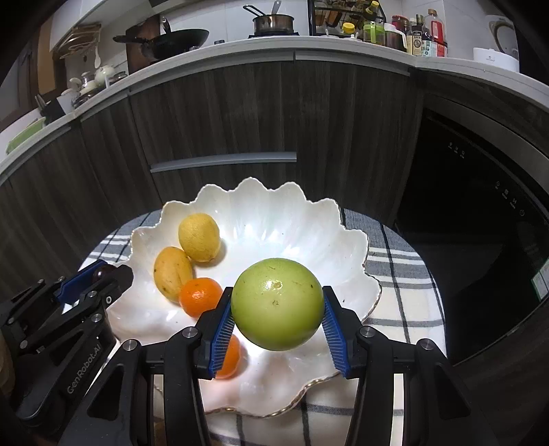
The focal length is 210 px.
the white scalloped bowl at (275, 220) z-depth: 29 cm
distance from camera to the yellow mango at (172, 271): 22 cm
lens-to-lemon at (199, 237) distance: 24 cm
the green apple at (277, 304) z-depth: 8 cm
pixel (237, 206)-the checked cloth at (401, 295) closer to camera: the checked cloth at (401, 295)
